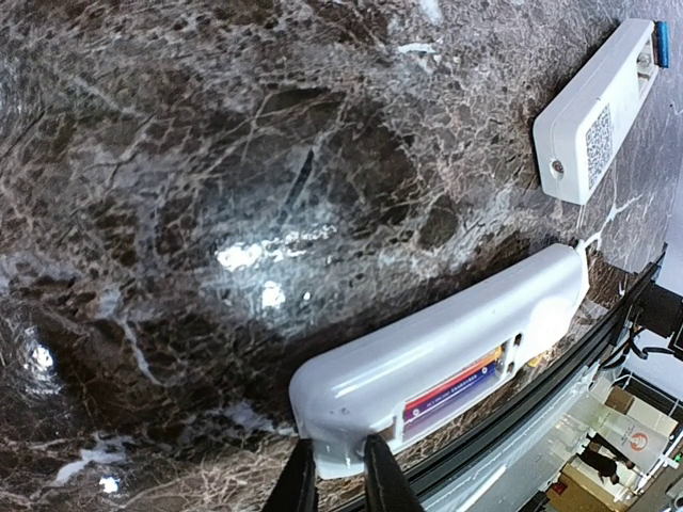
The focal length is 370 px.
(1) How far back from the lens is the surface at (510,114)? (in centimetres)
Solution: Close to 10.7 centimeters.
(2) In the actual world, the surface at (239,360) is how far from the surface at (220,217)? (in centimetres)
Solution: It's about 3.6 centimeters.
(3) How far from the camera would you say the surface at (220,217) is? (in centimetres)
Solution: 7.2 centimeters from the camera.
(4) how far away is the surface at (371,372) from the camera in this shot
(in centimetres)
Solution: Depth: 9.0 centimeters.
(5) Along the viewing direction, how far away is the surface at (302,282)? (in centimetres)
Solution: Looks like 8.8 centimeters.
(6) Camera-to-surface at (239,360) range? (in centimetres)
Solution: The camera is 8.6 centimeters from the surface at (239,360).
